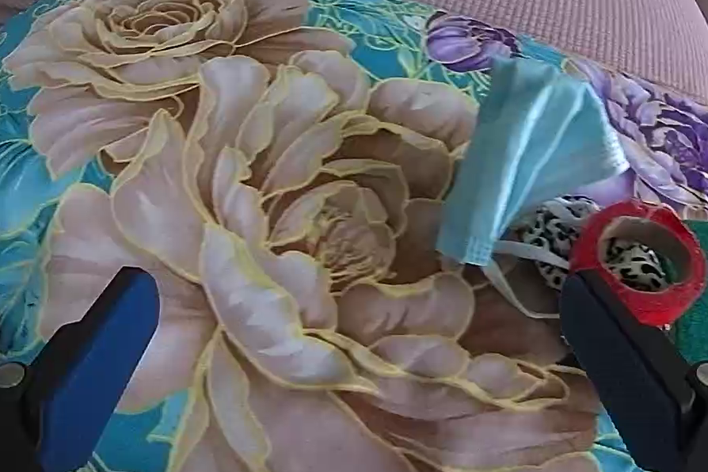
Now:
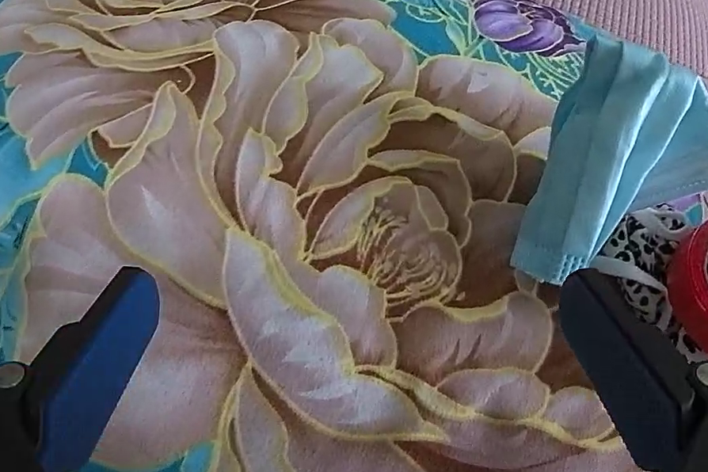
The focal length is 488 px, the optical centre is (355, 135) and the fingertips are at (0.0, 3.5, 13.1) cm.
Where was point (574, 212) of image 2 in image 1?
[476, 203]
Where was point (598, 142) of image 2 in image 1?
[494, 145]
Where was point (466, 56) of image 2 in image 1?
[413, 78]
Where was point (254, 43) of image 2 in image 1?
[232, 76]
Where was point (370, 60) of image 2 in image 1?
[328, 86]
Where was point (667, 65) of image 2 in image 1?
[557, 75]
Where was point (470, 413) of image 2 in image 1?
[397, 371]
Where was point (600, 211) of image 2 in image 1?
[498, 202]
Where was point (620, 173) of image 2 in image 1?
[514, 169]
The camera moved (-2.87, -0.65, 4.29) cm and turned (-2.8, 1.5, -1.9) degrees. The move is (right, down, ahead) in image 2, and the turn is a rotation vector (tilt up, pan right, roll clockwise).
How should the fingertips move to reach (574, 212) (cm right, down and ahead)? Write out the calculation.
In image 1: (476, 203)
Lens distortion: too large to triangulate
Depth ≈ 14.5 cm
Right of the camera ≈ 7.1 cm
Down from the camera ≈ 2.5 cm
Offset = (right, down, depth) − fingertips = (7.1, 2.5, 14.5) − (0.0, 3.5, 13.1) = (7.1, -1.0, 1.4) cm
Between the fingers? no
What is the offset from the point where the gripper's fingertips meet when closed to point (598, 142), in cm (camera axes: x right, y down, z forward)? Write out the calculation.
In image 1: (494, 145)
Lens distortion: too large to triangulate
Depth ≈ 14.3 cm
Right of the camera ≈ 7.8 cm
Down from the camera ≈ 0.2 cm
Offset = (right, down, depth) − fingertips = (7.8, 0.2, 14.3) − (0.0, 3.5, 13.1) = (7.8, -3.3, 1.2) cm
Between the fingers? no
